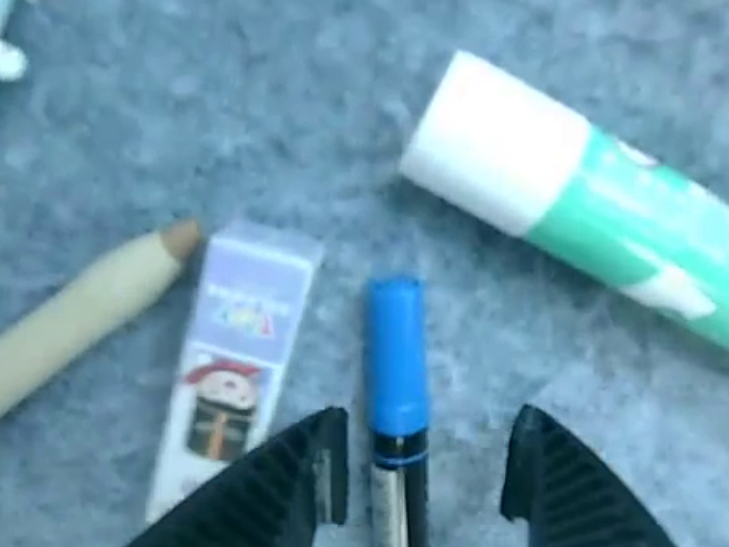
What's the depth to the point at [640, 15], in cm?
11.0 centimeters.
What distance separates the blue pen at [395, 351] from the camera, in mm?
120 millimeters.
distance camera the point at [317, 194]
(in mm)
121 millimeters.
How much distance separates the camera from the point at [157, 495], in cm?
13.3 centimeters.
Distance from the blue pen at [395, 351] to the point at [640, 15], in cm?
6.5 centimeters.
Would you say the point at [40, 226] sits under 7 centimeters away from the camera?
No.
